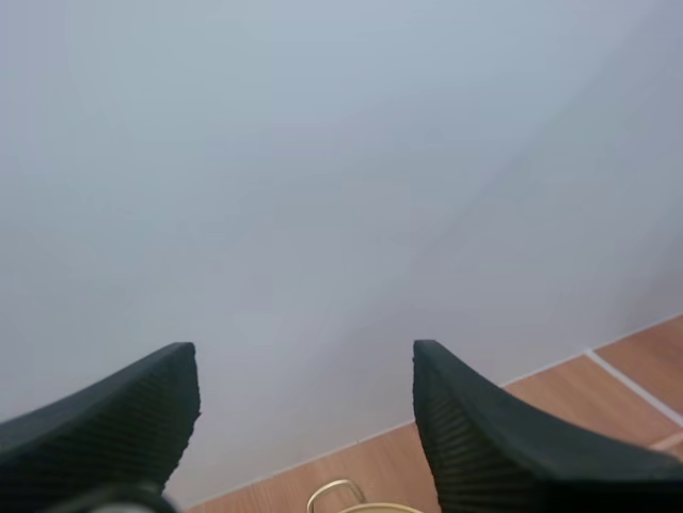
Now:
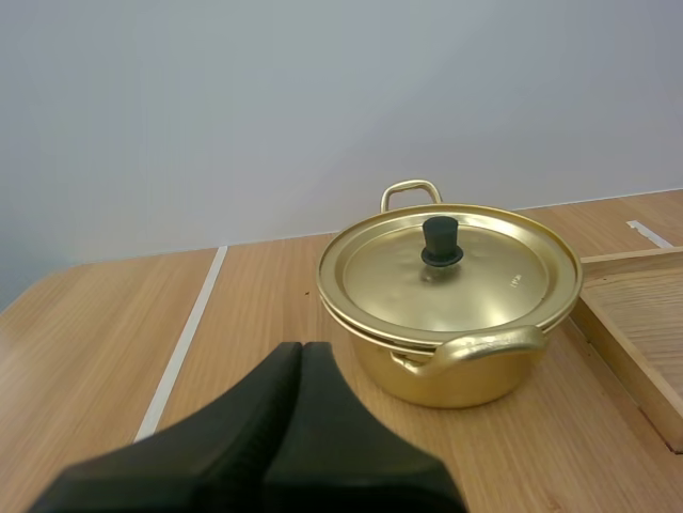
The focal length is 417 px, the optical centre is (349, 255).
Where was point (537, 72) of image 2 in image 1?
[422, 326]
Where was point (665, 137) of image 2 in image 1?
[529, 340]
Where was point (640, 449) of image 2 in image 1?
out of view
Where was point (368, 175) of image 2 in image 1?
[284, 432]
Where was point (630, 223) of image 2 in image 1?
hidden
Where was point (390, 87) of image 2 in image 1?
[294, 366]
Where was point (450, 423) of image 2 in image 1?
out of view
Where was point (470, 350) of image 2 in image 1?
out of view
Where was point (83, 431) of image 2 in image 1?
out of view
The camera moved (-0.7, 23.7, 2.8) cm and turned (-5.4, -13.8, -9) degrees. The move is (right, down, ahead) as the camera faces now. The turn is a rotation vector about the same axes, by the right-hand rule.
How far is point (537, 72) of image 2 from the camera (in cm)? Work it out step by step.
In image 1: (422, 326)
Lens distortion: small
Without the rotation = (422, 326) rotated by (5.4, 13.8, 9) degrees = (520, 309)
Parallax in y = 309 − 72 = 237 px
Pixels from centre = 309 − 255 = 54 px
Depth = (focal length × move down − pixels from centre × move ahead) ÷ parallax = (417 × 23.7 − 54 × 2.8) ÷ 237 = (9882.9 − 151.2) ÷ 237 = 9731.7 ÷ 237 = 41.1 cm
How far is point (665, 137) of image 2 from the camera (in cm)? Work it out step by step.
In image 1: (529, 340)
Lens distortion: small
Without the rotation = (529, 340) rotated by (5.4, 13.8, 9) degrees = (644, 348)
Parallax in y = 348 − 137 = 211 px
Pixels from centre = 348 − 255 = 93 px
Depth = (focal length × move down − pixels from centre × move ahead) ÷ parallax = (417 × 23.7 − 93 × 2.8) ÷ 211 = (9882.9 − 260.4) ÷ 211 = 9622.5 ÷ 211 = 45.6 cm
